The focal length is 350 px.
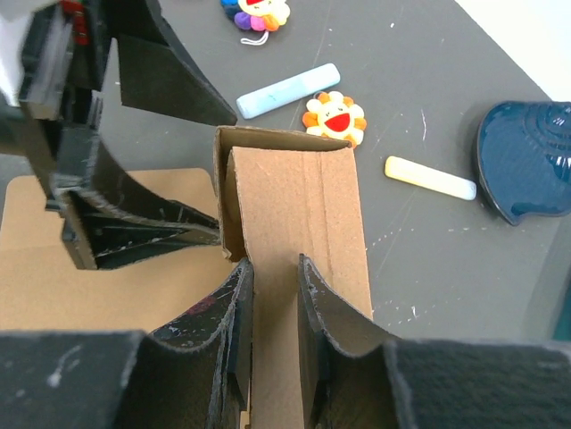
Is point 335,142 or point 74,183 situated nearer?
point 74,183

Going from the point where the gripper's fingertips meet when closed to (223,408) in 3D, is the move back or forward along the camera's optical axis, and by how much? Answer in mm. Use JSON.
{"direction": "back", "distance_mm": 92}

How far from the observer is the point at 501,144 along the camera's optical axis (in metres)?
0.434

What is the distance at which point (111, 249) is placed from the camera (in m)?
0.176

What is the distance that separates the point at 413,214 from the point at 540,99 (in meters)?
0.296

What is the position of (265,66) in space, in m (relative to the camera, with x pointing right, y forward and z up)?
(-0.021, 0.373, 0.161)

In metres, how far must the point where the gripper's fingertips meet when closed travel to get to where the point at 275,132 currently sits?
0.065

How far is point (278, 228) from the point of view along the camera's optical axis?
0.487 feet

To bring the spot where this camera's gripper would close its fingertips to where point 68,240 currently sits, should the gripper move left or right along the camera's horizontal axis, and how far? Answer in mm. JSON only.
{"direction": "left", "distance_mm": 90}

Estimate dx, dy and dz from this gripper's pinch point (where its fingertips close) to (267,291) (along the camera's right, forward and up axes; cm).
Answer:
(-0.3, -1.1, -0.9)

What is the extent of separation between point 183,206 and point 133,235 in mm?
30

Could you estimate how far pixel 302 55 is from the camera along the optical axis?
390 millimetres

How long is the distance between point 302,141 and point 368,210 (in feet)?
0.739

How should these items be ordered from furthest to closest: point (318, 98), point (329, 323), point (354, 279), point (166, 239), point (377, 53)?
point (377, 53) → point (318, 98) → point (166, 239) → point (354, 279) → point (329, 323)

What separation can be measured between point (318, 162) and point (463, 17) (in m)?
0.468

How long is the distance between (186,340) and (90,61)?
0.148m

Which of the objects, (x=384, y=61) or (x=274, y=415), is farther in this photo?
(x=384, y=61)

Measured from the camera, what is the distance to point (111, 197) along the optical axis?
12.7 cm

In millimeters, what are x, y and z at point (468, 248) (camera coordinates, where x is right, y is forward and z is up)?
(214, 405, -36)

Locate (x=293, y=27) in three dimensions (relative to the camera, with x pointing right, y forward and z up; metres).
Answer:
(0.010, 0.394, 0.216)

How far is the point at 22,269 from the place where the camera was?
0.885 feet

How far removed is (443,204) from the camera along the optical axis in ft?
1.334

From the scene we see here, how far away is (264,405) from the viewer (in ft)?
0.430

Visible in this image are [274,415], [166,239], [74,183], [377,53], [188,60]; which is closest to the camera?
[74,183]

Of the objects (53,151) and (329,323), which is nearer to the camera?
(329,323)

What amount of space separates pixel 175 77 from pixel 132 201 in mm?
107

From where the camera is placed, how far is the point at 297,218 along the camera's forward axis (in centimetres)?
15.4
